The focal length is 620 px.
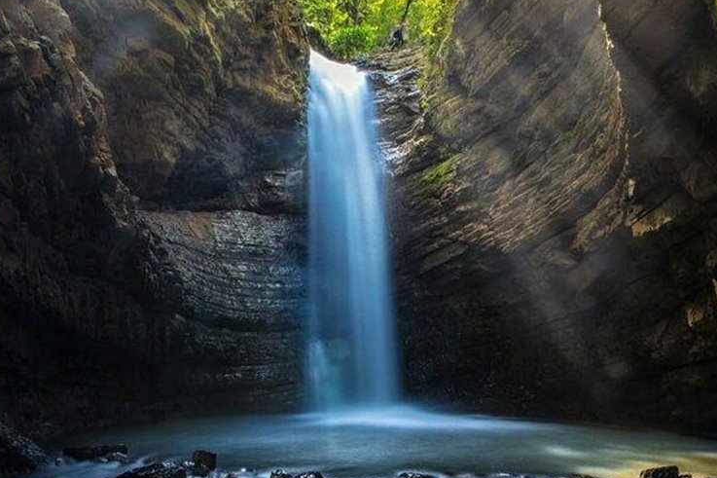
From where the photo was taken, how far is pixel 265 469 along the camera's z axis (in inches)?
331

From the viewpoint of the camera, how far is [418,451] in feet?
32.1

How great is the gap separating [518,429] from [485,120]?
7646 mm

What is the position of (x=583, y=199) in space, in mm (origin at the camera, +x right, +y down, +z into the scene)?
(4479, -798, 12487)

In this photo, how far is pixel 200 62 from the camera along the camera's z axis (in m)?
15.6

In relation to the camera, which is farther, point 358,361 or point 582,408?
point 358,361

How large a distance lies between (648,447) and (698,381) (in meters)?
1.95

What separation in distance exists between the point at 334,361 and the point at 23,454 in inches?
368

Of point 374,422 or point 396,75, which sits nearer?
point 374,422

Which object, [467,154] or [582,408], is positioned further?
[467,154]

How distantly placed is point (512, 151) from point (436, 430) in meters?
6.78

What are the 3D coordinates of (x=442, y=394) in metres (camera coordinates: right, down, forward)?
(2.10, 3.92, 15.71)

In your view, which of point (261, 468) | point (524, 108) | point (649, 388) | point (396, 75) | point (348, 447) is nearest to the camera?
point (261, 468)

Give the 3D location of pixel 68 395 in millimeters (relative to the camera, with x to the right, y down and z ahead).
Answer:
(-5511, 2977, 11621)

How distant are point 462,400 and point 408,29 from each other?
76.6 ft

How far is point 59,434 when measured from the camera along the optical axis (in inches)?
432

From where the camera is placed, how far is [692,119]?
9.29m

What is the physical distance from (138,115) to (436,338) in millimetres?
9266

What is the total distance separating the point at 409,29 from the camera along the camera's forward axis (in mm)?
33193

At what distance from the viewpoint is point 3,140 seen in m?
9.46

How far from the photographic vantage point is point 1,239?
9.72 meters

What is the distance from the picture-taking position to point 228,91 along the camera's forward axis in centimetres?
1726

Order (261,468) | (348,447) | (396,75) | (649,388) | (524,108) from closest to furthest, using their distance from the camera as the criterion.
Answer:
(261,468)
(348,447)
(649,388)
(524,108)
(396,75)
